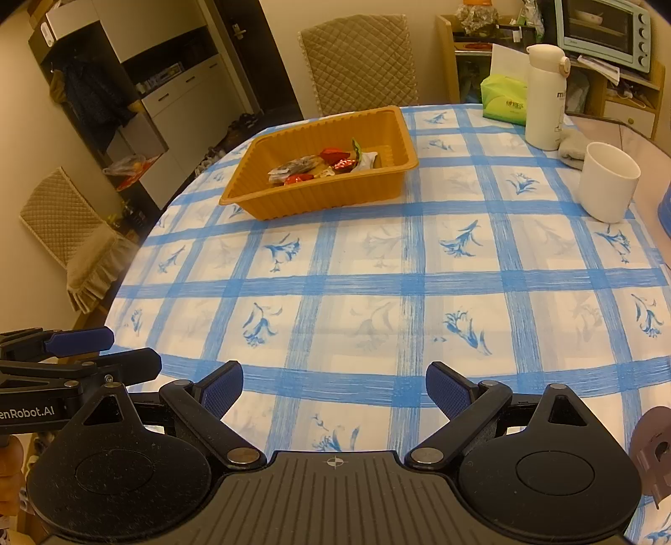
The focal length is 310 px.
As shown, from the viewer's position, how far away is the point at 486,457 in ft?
0.174

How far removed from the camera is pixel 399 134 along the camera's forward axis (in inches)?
16.71

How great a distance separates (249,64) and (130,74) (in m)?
1.392

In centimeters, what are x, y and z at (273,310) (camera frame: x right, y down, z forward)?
(-7.1, 2.3, 35.7)

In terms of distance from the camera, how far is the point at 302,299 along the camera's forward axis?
14.04 inches

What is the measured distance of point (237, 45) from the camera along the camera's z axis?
2.393m

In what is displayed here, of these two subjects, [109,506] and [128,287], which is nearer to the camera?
[109,506]

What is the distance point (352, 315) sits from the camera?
0.326 meters

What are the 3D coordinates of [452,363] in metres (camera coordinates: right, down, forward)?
(0.106, 0.066, 0.266)

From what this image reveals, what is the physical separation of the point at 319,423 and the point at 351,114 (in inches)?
19.05

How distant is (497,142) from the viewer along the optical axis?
0.453m

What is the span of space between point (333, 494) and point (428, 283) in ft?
0.979

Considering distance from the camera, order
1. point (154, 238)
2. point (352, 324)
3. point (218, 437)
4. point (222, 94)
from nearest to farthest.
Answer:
point (218, 437) → point (352, 324) → point (154, 238) → point (222, 94)

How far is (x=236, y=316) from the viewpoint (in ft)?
1.205

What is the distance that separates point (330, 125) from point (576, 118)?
556 millimetres

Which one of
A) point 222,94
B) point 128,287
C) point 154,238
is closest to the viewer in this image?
point 128,287

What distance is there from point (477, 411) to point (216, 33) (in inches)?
139.29

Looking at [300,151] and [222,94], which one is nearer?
[300,151]

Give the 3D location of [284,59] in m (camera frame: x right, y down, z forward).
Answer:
(-0.246, -1.116, 1.202)

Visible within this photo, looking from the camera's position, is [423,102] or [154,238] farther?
[423,102]

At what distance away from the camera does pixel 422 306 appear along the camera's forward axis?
0.310 metres

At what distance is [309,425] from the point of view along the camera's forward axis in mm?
267

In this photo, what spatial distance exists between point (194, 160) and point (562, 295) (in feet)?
9.022
